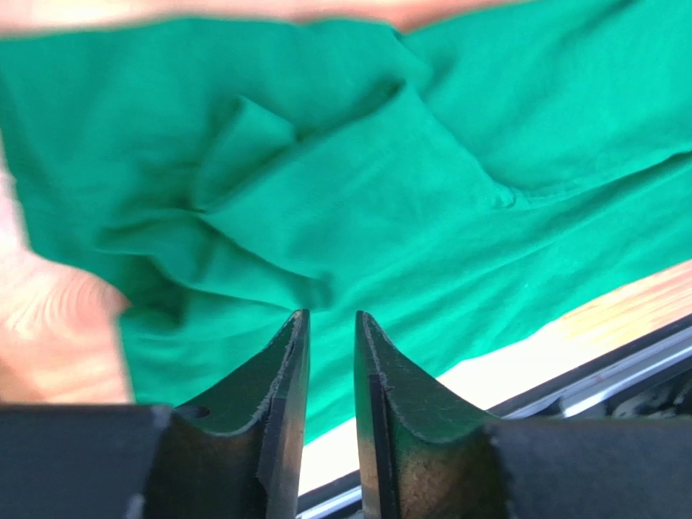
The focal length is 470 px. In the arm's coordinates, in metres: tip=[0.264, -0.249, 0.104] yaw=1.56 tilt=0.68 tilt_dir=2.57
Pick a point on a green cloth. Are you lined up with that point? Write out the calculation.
Green cloth: at (441, 177)
Where the gripper would land, going straight down: (262, 250)
Error right in the picture ≈ 0.101 m
Error up in the picture ≈ 0.030 m
Picture right, in the arm's axes = (cos(yaw), sin(yaw)) = (cos(1.56), sin(1.56)) = (0.011, 1.000)
Picture up, in the arm's axes = (-sin(yaw), cos(yaw)) = (-1.000, 0.011)
Move = error right × picture right + error up × picture up = 0.101 × (0.011, 1.000) + 0.030 × (-1.000, 0.011) = (-0.029, 0.101) m
Goal = tip + move = (0.264, -0.249) + (-0.029, 0.101) = (0.235, -0.148) m
Length of the move = √((-0.029)² + 0.101²) = 0.105 m
Lined up (within 0.02 m)? 0.105 ≥ 0.02, so no
